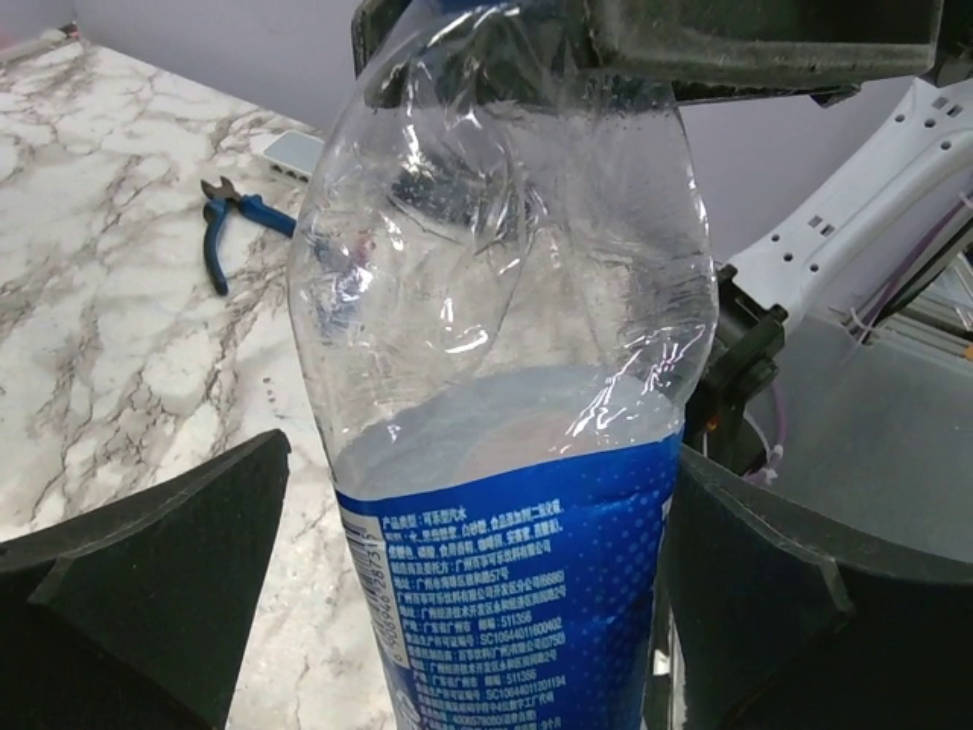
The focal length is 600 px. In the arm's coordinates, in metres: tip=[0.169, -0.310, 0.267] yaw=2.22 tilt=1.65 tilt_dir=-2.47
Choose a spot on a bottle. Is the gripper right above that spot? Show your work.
Bottle: at (502, 277)
Going straight down, the gripper lands at: (363, 721)
Gap right in the image ≈ -0.007 m, after correcting for the viewing angle (in raw pixels, the point is right of the landing spot)
Gap up in the image ≈ -0.016 m, after correcting for the viewing angle (in raw pixels, the point is above the landing spot)
Image right, in the arm's axes = (cos(yaw), sin(yaw)) = (cos(2.22), sin(2.22)) = (-0.605, 0.797)
Image up, in the arm's axes = (-sin(yaw), cos(yaw)) = (-0.797, -0.605)
Move = gap right × image right + gap up × image up = -0.007 × (-0.605, 0.797) + (-0.016) × (-0.797, -0.605) = (0.017, 0.004) m
Target = tip + move = (0.169, -0.310) + (0.017, 0.004) = (0.186, -0.306) m
Distance to move = √(0.017² + 0.004²) = 0.017 m
Lined up (within 0.02 m)? 0.017 < 0.02, so yes
